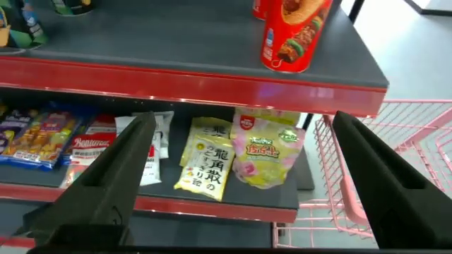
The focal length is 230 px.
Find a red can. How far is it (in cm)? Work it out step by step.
Position in the image: (295, 16)
Endpoints: (265, 29), (318, 37)
Span in the image = sqrt((318 - 265)**2 + (37 - 29)**2) = 54 px
True span ~ 6.1 cm
Distance = focal length * true span / span in the image = 230 * 6.1 / 54 = 26.0 cm
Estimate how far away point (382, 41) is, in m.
2.412
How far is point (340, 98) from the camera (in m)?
0.297
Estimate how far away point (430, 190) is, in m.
0.078
